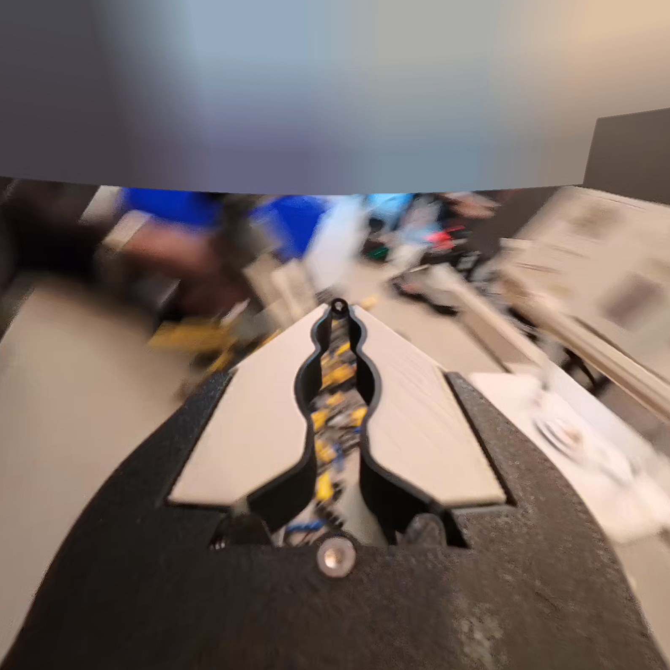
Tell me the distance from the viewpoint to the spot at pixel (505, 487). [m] 0.065 m
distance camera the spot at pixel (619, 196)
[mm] 361 mm
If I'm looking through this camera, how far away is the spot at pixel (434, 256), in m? 0.777 m
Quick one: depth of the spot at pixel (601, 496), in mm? 354 mm
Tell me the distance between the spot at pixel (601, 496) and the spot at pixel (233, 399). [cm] 44.0 cm
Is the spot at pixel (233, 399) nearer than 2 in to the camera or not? no
